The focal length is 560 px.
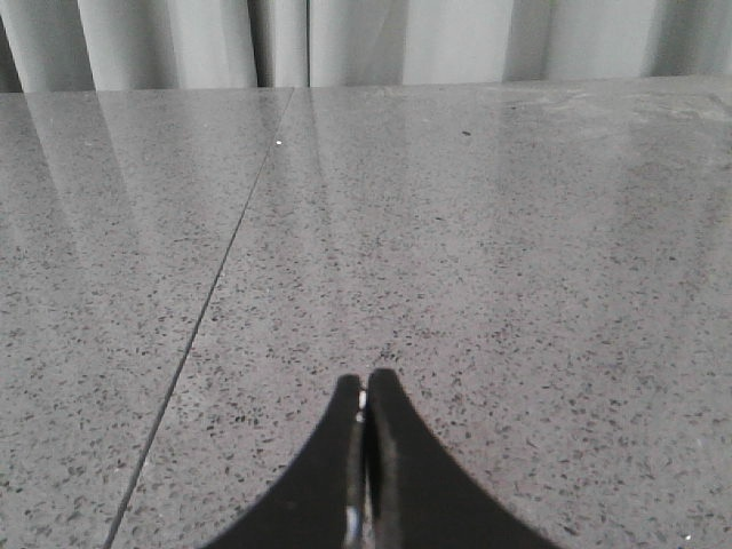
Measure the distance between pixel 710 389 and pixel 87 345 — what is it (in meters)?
0.251

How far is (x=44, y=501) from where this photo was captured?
6.95 inches

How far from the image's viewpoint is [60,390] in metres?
0.220

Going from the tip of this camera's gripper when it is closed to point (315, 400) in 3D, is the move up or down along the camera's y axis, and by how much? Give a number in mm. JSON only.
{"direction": "down", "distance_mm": 21}

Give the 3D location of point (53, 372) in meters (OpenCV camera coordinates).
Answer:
(-0.125, 0.045, 0.229)

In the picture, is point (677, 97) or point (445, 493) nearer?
point (445, 493)

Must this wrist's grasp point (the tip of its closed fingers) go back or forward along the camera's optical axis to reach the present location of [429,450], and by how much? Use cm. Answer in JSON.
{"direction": "back", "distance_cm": 3.4}

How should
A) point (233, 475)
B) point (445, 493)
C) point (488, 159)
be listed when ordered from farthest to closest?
point (488, 159) → point (233, 475) → point (445, 493)

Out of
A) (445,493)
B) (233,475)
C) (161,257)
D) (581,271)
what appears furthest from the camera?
(161,257)

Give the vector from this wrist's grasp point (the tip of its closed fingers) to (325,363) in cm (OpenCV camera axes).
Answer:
(-1.8, 1.0, 11.5)

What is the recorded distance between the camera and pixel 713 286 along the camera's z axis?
0.274m

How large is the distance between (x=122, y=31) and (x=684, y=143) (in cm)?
58.0

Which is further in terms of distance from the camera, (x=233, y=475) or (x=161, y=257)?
(x=161, y=257)

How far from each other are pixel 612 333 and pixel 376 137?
0.972 ft

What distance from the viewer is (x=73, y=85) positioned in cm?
67.3

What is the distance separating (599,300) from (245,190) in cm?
24.0

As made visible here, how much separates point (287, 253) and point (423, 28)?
17.71 inches

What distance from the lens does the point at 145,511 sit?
6.82 inches

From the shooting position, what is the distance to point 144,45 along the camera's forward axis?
2.152ft

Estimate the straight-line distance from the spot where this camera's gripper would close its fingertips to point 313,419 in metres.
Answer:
0.094

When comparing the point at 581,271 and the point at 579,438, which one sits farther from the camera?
the point at 581,271

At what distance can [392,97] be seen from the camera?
0.603m

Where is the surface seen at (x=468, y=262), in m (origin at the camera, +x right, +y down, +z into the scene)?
(0.056, 0.001, 0.299)

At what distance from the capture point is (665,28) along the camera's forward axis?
2.145ft

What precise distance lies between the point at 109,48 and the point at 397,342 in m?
0.563

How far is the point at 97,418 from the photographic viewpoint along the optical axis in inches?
8.16

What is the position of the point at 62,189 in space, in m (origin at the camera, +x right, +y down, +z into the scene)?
(-0.210, -0.050, 0.397)
